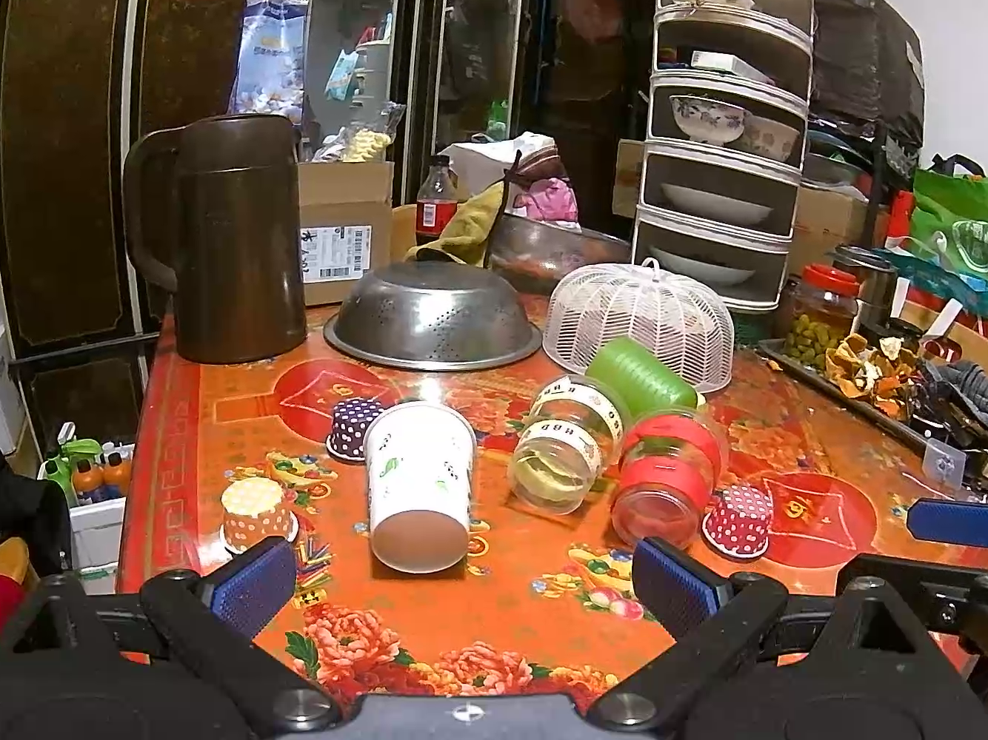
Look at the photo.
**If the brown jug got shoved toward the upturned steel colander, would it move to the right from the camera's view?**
yes

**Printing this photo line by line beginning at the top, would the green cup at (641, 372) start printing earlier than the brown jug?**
no

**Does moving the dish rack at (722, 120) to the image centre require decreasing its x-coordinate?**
yes

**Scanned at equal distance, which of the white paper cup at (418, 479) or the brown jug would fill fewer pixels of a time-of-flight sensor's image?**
the white paper cup

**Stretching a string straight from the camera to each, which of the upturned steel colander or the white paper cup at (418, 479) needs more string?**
the upturned steel colander

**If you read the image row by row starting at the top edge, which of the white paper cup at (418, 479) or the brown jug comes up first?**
the brown jug

